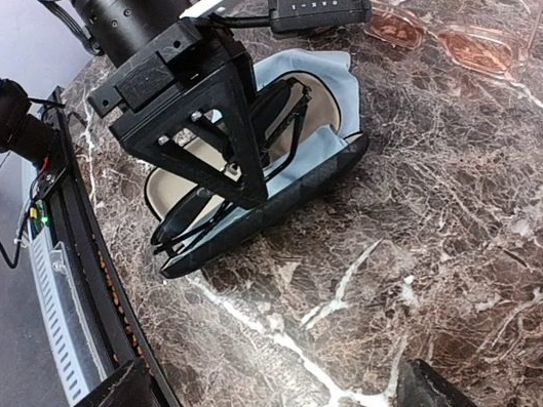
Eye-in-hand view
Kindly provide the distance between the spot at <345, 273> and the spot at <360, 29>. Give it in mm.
Just about 220 millimeters.
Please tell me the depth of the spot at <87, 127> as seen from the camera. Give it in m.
The depth is 0.447 meters.
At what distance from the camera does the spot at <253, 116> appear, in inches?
Around 7.7 inches.
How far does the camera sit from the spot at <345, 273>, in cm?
Estimated at 21.2 centimeters.
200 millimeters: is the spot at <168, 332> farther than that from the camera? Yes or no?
Yes.
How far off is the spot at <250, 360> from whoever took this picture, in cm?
Roughly 21.4 centimeters from the viewpoint.
